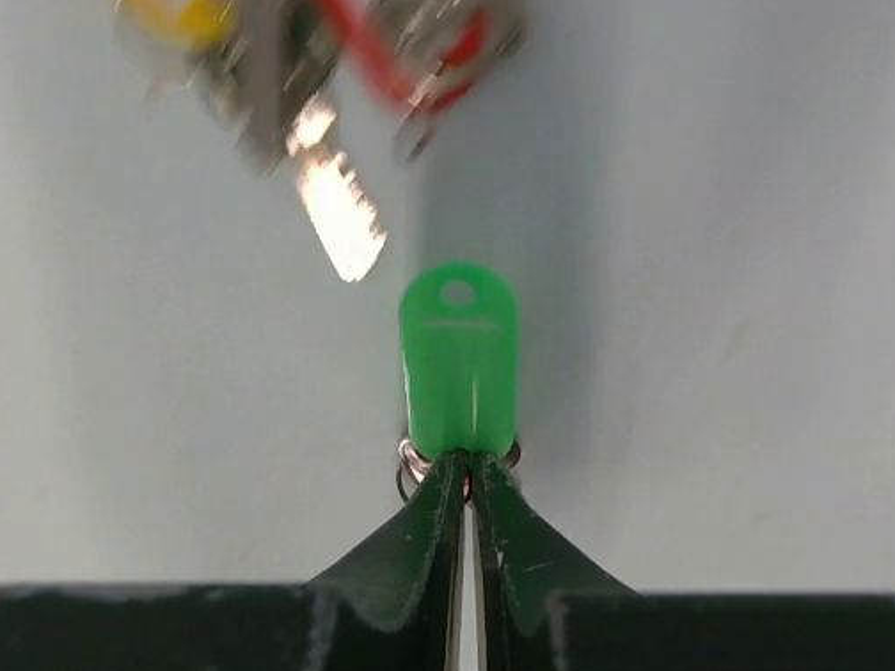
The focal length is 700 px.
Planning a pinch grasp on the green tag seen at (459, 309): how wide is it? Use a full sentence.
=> From the image, the width of the green tag seen at (459, 309) is estimated at 0.9 in.
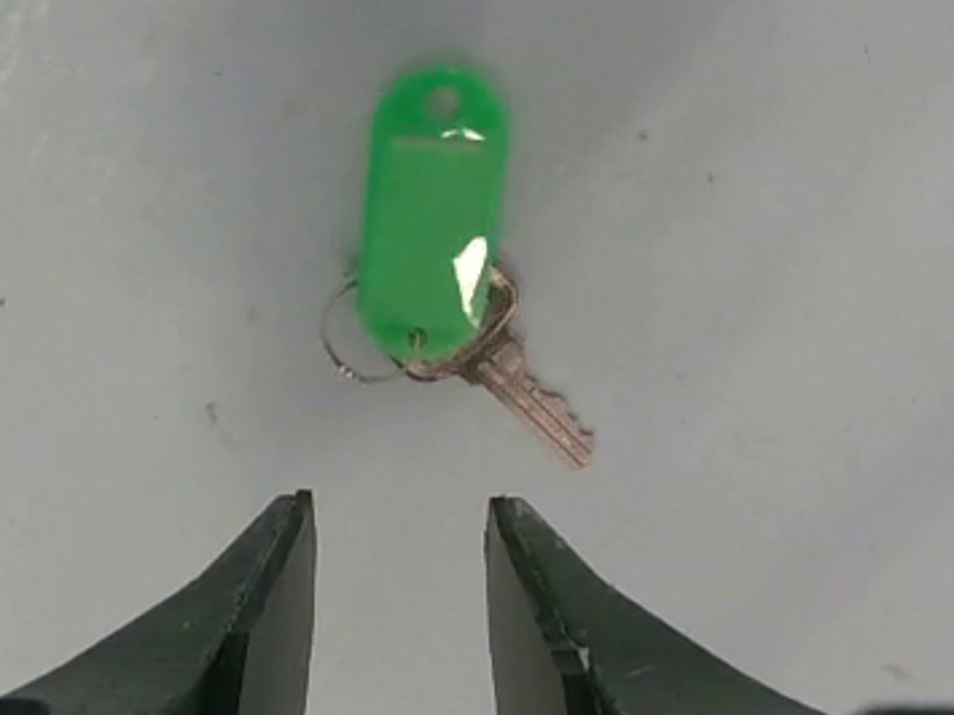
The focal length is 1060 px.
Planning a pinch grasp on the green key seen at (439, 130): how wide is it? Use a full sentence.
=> From the image, the width of the green key seen at (439, 130) is estimated at 0.8 in.
